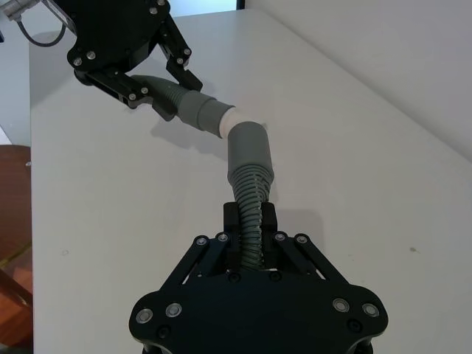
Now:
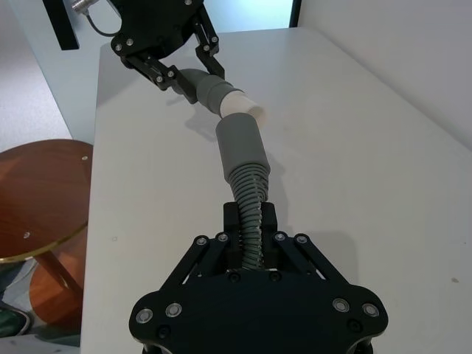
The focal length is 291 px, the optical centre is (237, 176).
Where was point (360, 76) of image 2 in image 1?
[310, 57]
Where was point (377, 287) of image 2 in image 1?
[344, 268]
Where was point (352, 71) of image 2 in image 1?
[302, 53]
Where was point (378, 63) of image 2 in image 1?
[327, 42]
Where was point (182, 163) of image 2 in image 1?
[134, 162]
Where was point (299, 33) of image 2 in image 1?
[249, 16]
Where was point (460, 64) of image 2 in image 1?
[403, 41]
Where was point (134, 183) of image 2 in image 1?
[82, 189]
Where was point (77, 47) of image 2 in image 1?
[1, 39]
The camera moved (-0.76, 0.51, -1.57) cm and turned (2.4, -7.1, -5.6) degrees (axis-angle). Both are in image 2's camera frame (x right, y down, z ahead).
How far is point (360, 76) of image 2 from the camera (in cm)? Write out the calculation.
Match in image 1: (310, 57)
Lens distortion: small
Without the rotation = (310, 57) rotated by (-2.4, 7.1, 5.6) degrees = (359, 76)
Shift in x = 359 - 360 = -1 px, too small to triangulate
Estimated depth ≈ 53.5 cm
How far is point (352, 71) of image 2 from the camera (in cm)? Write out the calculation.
Match in image 1: (302, 53)
Lens distortion: small
Without the rotation = (302, 53) rotated by (-2.4, 7.1, 5.6) degrees = (351, 71)
Shift in x = 351 - 352 = -1 px, too small to triangulate
Estimated depth ≈ 54.8 cm
